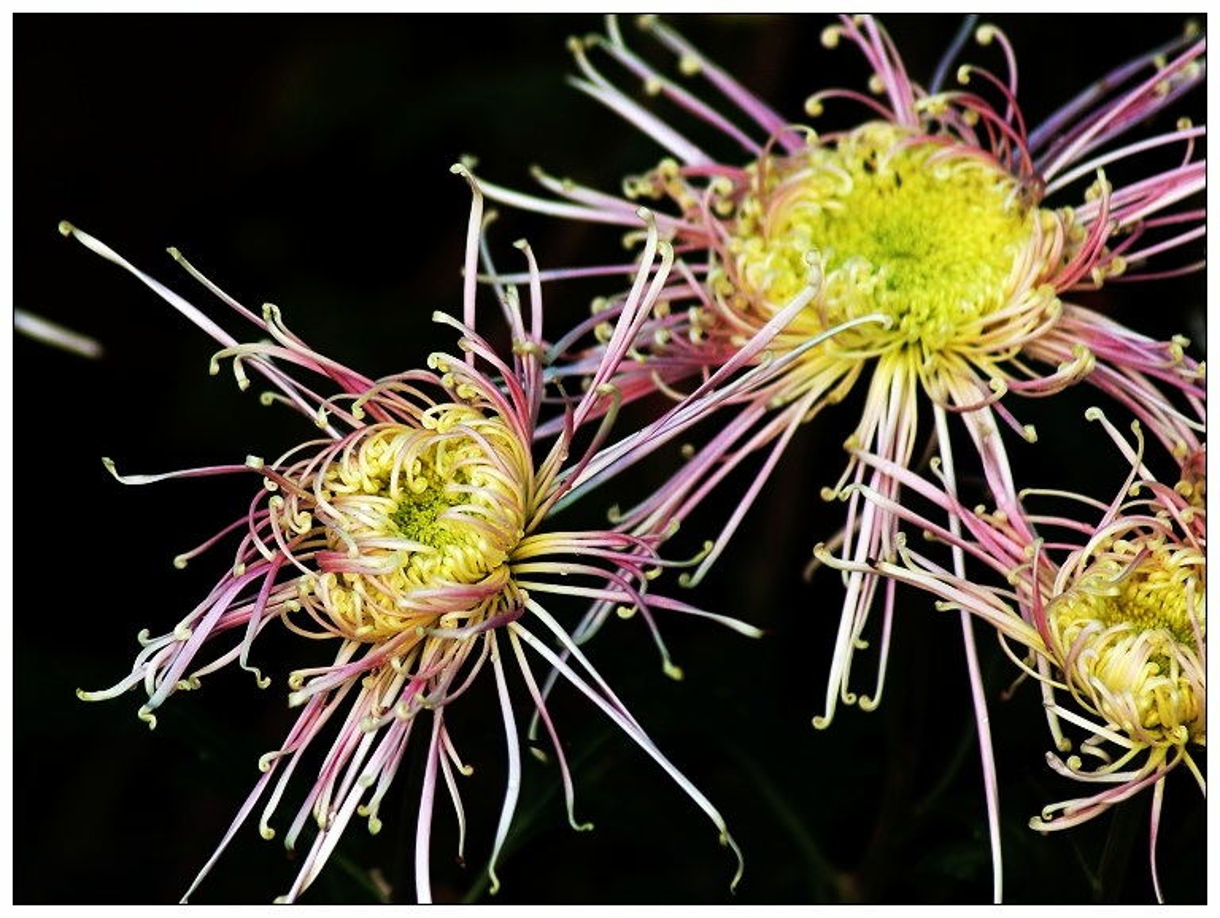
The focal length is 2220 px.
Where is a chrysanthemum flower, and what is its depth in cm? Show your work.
Location: (899, 264)
Endpoints: (556, 277), (1198, 232)
Apparent size = √((1198 − 556)² + (277 − 232)²) = 644 px
Physical size ≈ 10.0 cm
Distance from the camera = focal length × physical size / apparent size = 2220 × 10.0 / 644 = 34.5 cm
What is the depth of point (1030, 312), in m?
0.332
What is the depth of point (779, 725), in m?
0.384
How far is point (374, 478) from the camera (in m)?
0.304
